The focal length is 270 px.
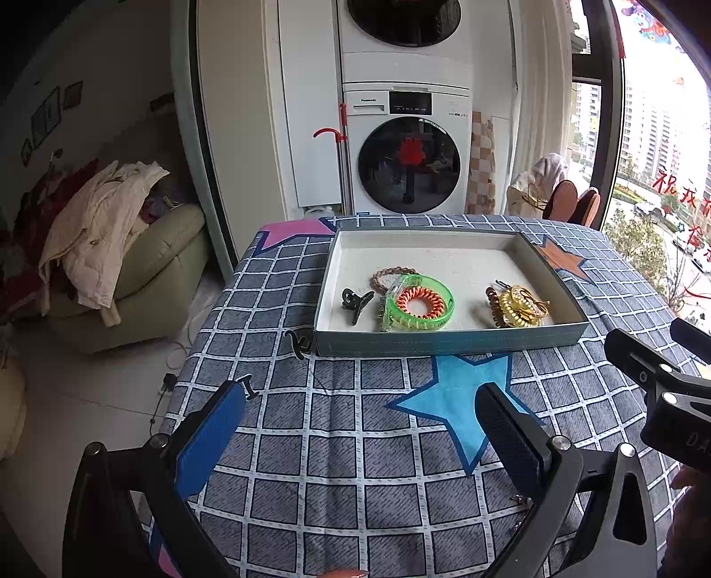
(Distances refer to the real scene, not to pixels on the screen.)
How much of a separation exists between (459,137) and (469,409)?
50.92 inches

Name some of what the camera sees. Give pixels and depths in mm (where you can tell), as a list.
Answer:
- light tiled floor (89, 400)
- pale green sofa (147, 276): 723 mm

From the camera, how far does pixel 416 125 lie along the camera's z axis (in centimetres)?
103.1

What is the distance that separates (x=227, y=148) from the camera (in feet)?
2.667

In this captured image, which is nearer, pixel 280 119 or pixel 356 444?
pixel 356 444

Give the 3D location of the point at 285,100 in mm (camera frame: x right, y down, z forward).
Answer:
(-330, -916, 951)

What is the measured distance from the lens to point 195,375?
0.243m

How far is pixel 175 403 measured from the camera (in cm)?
21.5

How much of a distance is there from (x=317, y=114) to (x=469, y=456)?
130.8cm

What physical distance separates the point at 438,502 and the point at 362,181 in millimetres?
1283

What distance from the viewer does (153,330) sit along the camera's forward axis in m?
0.858

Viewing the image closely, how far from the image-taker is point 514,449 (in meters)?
0.071

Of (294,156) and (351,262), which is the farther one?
(294,156)

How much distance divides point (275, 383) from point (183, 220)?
923 mm

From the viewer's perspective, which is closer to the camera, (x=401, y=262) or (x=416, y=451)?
(x=416, y=451)

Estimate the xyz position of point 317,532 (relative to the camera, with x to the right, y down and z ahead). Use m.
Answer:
(-0.027, 0.154, 0.136)

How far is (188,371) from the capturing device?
245 mm

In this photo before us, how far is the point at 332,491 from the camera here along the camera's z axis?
16.0 cm
